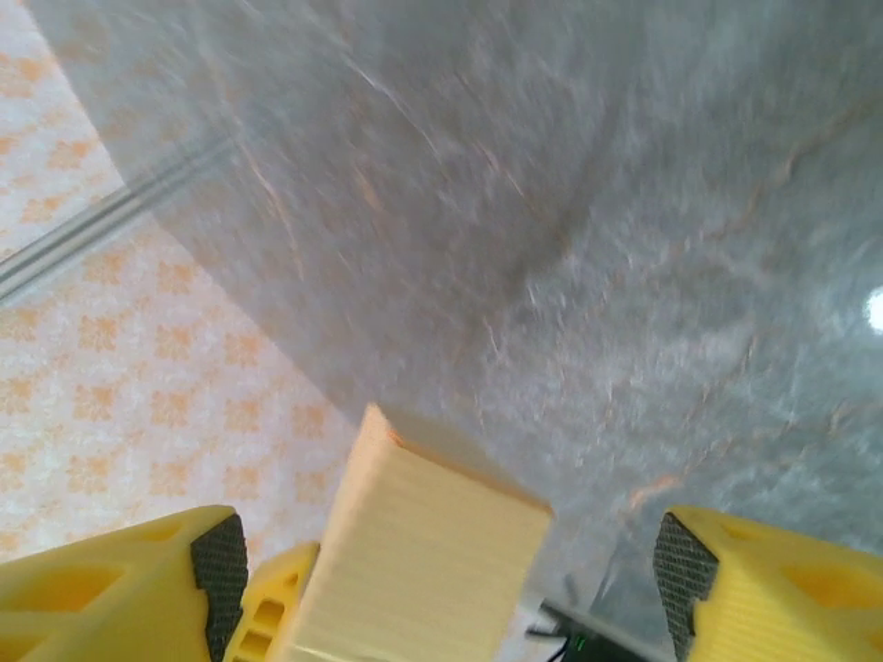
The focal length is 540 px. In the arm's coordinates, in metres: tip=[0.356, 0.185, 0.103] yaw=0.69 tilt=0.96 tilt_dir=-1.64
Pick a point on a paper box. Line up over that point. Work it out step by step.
Paper box: pixel (414, 552)
Spot straight below the gripper: (709, 244)
Offset right in the image ≈ -0.004 m
Offset up in the image ≈ -0.022 m
Image right, in the arm's axes = (cos(yaw), sin(yaw)) = (cos(0.69), sin(0.69)) = (0.771, 0.637)
Image up, in the arm's axes = (-sin(yaw), cos(yaw)) = (-0.637, 0.771)
Move = offset right × image right + offset up × image up = -0.004 × (0.771, 0.637) + (-0.022) × (-0.637, 0.771) = (0.011, -0.020) m
Target = tip + move = (0.356, 0.185) + (0.011, -0.020) = (0.367, 0.165) m
Distance to move = √(0.011² + (-0.020)²) = 0.023 m
Lined up before moving (within 0.02 m)? 0.023 ≥ 0.02, so no
